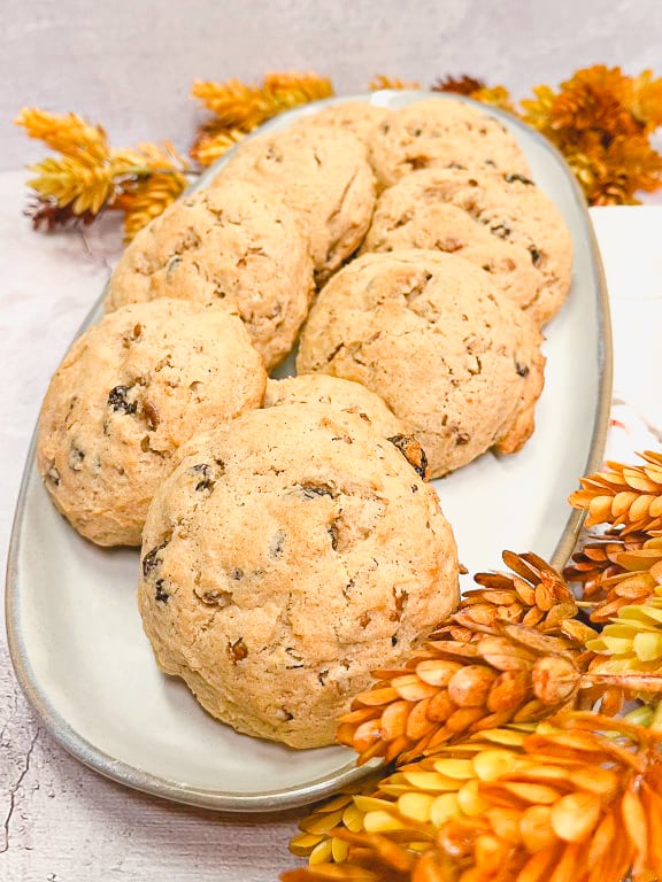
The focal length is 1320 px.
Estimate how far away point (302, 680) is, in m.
0.297
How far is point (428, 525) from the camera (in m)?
0.311
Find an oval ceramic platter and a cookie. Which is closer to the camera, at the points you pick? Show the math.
Oval ceramic platter: pixel (99, 586), depth ≈ 34.7 cm
Cookie: pixel (292, 567), depth ≈ 29.9 cm
Comparison: 29.9 < 34.7
Closer to the camera: cookie
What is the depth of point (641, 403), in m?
0.395
